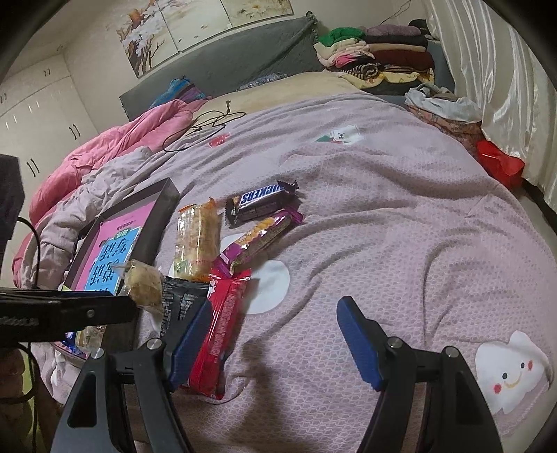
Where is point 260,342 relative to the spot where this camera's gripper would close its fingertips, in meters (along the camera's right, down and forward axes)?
(-0.012, 0.033, 0.011)

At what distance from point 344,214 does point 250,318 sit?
0.125 metres

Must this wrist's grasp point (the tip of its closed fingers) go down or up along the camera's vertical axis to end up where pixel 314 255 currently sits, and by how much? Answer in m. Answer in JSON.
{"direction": "up", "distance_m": 0.026}

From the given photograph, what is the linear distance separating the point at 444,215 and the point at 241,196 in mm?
217

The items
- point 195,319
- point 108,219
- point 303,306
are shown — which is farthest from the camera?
point 108,219

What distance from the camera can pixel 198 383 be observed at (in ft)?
0.388

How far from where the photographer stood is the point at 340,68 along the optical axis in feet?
3.620

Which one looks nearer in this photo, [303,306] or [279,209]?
[303,306]

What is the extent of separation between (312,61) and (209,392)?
2.174 meters

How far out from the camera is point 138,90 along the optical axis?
1519 millimetres

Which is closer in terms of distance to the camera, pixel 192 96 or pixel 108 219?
pixel 108 219

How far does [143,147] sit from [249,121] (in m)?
0.408

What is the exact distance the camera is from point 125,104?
158.6cm

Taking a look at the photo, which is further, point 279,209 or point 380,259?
point 279,209

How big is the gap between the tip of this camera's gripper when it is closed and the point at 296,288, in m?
0.039

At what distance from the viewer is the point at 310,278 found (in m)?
0.168

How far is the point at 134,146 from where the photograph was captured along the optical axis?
705 millimetres

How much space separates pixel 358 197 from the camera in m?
0.202

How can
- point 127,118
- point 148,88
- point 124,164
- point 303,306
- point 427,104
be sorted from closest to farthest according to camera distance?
point 303,306 < point 124,164 < point 427,104 < point 148,88 < point 127,118

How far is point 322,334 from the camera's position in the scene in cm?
13.1

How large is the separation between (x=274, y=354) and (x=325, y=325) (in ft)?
0.128

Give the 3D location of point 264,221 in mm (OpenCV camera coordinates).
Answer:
(-11, -20, 194)

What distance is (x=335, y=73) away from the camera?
45.83 inches

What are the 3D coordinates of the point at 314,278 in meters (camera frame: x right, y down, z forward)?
(0.031, 0.028, 0.166)

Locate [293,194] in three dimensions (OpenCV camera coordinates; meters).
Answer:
(0.018, -0.049, 0.212)

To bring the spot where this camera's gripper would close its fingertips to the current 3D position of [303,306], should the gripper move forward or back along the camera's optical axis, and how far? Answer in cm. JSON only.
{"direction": "forward", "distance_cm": 2.4}

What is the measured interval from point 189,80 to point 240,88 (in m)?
0.595
